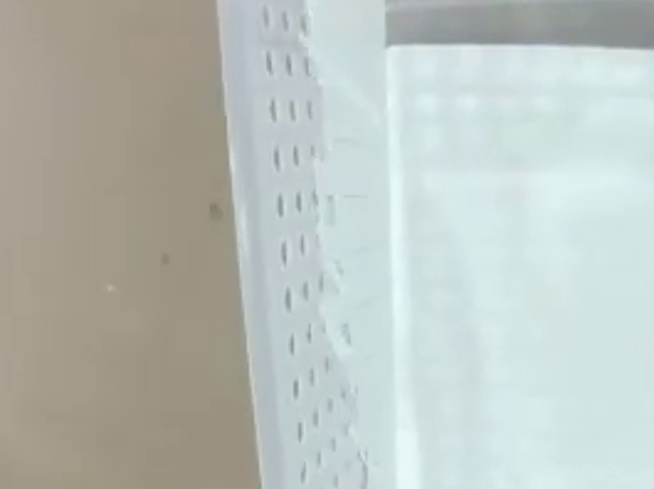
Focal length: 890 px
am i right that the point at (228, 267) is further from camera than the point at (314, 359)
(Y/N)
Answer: Y
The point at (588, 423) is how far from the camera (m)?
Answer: 0.270
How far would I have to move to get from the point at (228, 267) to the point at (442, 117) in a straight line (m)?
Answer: 0.087
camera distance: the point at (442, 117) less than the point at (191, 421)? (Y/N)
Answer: Y
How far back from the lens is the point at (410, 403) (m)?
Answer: 0.285
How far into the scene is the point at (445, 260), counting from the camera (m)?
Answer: 0.276
